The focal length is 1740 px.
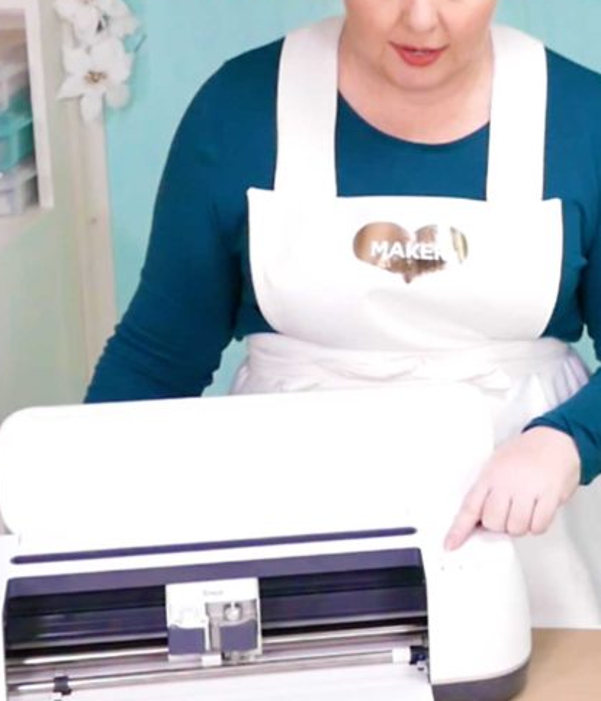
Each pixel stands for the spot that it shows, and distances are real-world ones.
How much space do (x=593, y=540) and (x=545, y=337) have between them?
22cm

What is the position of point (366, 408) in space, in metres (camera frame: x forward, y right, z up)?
(1.34, 0.05, -0.04)

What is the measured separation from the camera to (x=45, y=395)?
2.50m

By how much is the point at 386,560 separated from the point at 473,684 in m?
0.11

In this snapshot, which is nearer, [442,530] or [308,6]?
[442,530]

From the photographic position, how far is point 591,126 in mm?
1743

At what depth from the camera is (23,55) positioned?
248cm

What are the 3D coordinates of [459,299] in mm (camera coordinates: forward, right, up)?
(1744, 160, 51)

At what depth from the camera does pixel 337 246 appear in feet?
5.69

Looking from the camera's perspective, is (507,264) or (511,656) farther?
(507,264)

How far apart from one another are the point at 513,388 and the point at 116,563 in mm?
667

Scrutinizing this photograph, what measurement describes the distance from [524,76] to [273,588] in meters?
0.72

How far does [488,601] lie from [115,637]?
27 cm

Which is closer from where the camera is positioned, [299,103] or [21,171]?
[299,103]

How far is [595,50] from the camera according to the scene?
2479 millimetres

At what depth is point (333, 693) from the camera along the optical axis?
1.24 meters

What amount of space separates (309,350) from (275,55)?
0.31 meters

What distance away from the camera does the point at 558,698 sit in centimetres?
129

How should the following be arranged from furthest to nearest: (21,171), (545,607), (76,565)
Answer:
1. (21,171)
2. (545,607)
3. (76,565)

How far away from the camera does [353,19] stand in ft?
5.39

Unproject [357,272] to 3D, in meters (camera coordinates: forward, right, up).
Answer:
(1.73, 0.06, 0.08)

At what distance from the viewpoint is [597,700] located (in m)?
1.29

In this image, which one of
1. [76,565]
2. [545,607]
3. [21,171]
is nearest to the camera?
[76,565]
